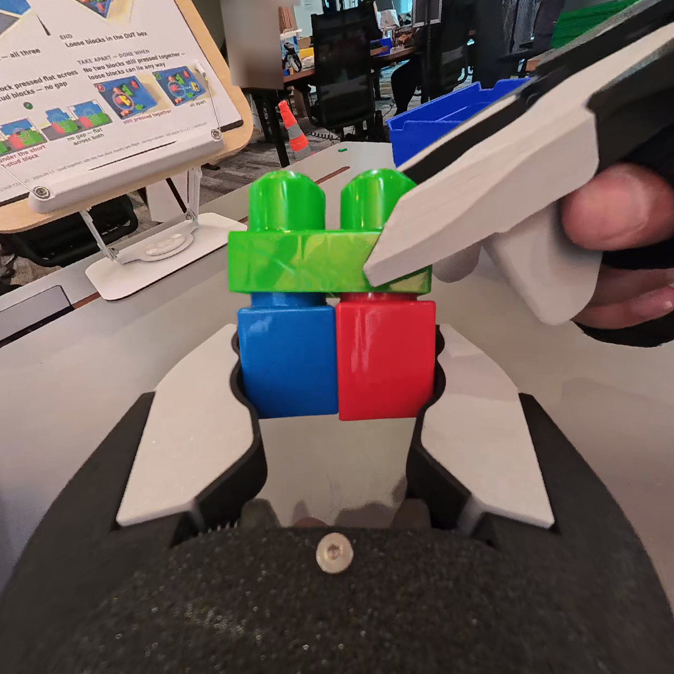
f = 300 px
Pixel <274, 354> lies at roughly 9.7cm from the camera.
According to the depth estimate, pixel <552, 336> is 23.1cm from the camera.
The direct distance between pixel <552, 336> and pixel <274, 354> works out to 23.0cm.
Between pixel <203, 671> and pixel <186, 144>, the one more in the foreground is pixel <203, 671>.
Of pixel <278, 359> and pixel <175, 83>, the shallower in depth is pixel <278, 359>.
